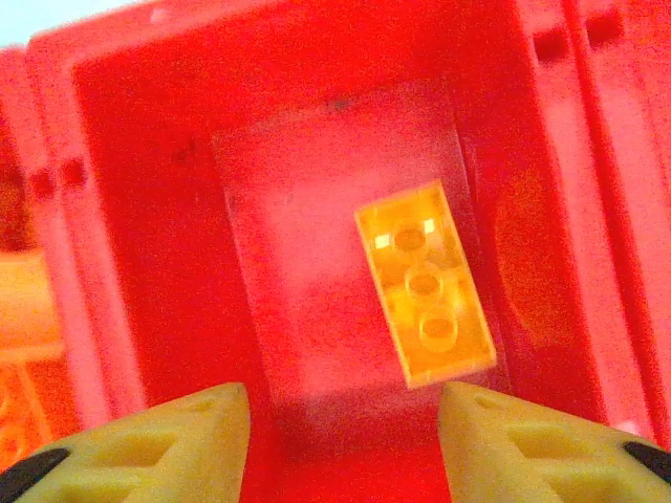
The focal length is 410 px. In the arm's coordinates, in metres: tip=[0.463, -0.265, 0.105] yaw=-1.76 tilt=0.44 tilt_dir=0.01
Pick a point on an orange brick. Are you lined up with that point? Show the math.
Orange brick: at (425, 284)
Going straight down, the gripper lands at: (359, 334)
Error right in the image ≈ 0.023 m
Error up in the image ≈ 0.023 m
Image right, in the arm's axes = (cos(yaw), sin(yaw)) = (cos(-1.76), sin(-1.76)) = (-0.188, -0.982)
Image up, in the arm's axes = (-sin(yaw), cos(yaw)) = (0.982, -0.188)
Move = error right · image right + error up · image up = 0.023 · (-0.188, -0.982) + 0.023 · (0.982, -0.188) = (0.018, -0.027) m
Goal = tip + move = (0.463, -0.265) + (0.018, -0.027) = (0.481, -0.292) m
Distance to move = √(0.018² + (-0.027)²) = 0.032 m
Lined up (within 0.02 m)? 0.032 ≥ 0.02, so no
